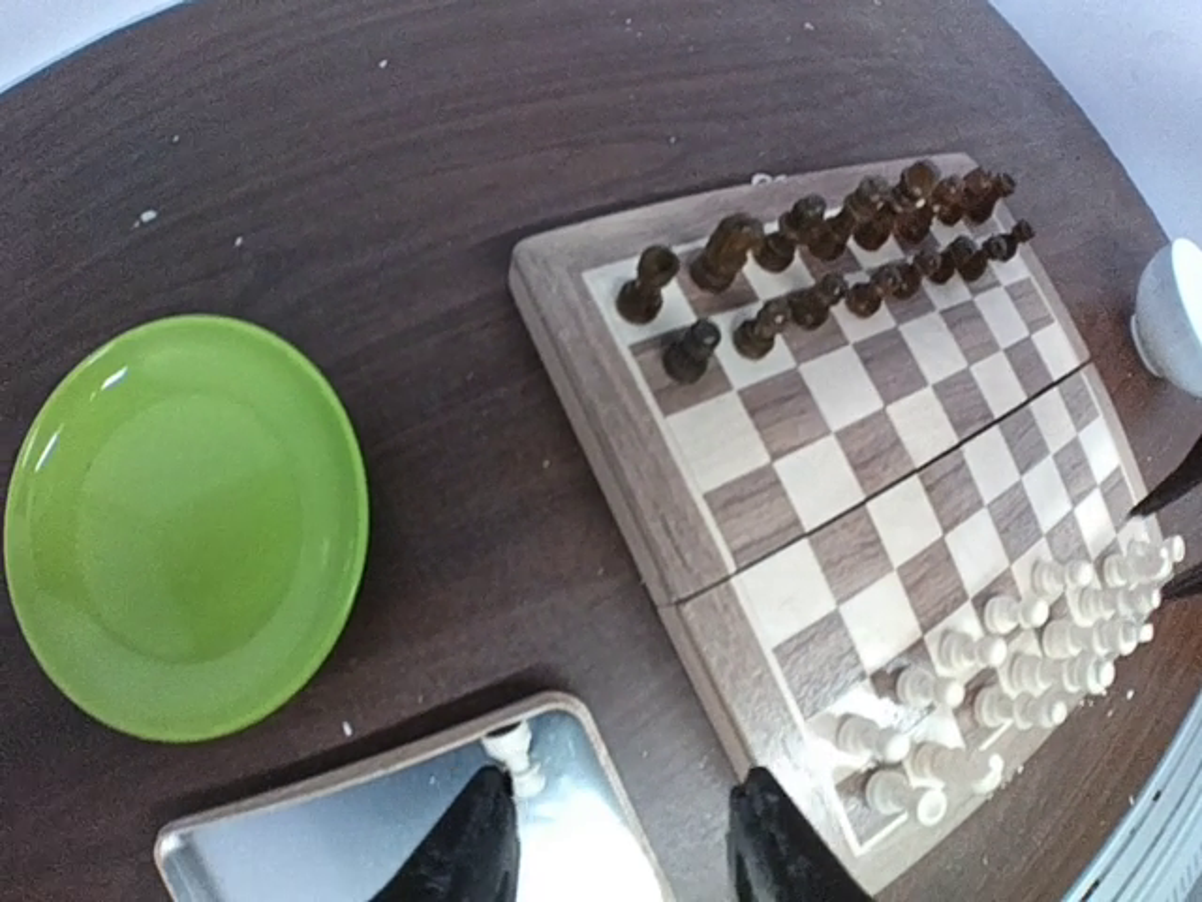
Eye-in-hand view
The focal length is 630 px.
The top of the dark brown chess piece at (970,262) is 5.2 centimeters above the tabletop.
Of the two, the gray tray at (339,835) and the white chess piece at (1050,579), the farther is the white chess piece.
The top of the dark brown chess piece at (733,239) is 6.2 centimeters above the tabletop.
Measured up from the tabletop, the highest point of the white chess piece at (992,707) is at 3.9 centimeters.
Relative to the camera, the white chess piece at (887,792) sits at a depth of 19.3 centimeters.
